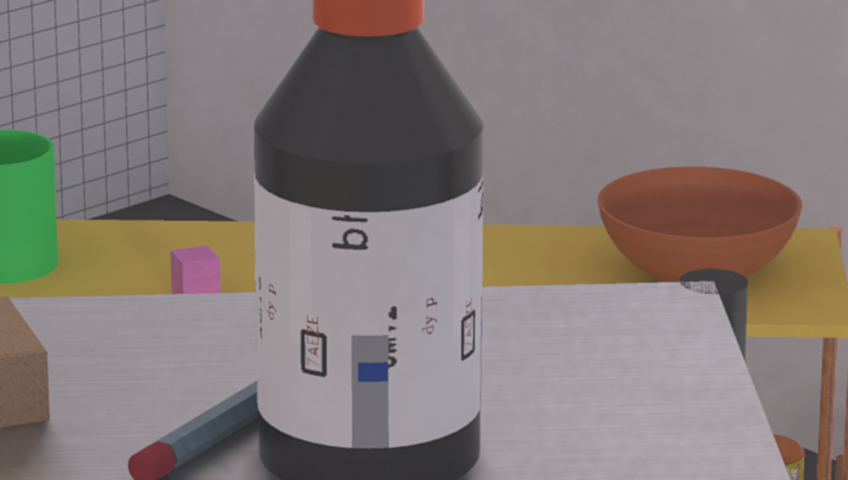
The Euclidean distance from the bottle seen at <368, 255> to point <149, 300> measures seventeen centimetres.
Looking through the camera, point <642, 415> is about one hundred five centimetres away.
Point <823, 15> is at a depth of four hundred thirty-two centimetres.
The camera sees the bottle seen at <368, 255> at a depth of ninety-seven centimetres.
